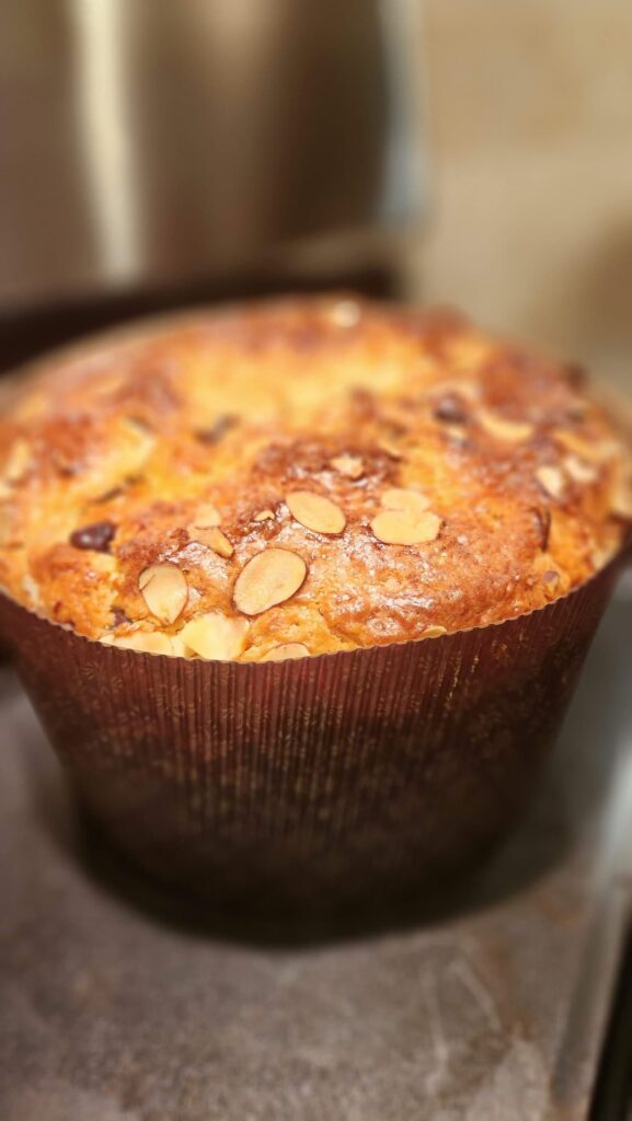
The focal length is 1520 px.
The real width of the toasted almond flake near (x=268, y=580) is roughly 0.5 in.
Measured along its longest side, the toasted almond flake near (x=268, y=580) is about 0.7 in.
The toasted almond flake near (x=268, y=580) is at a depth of 13.9 in.
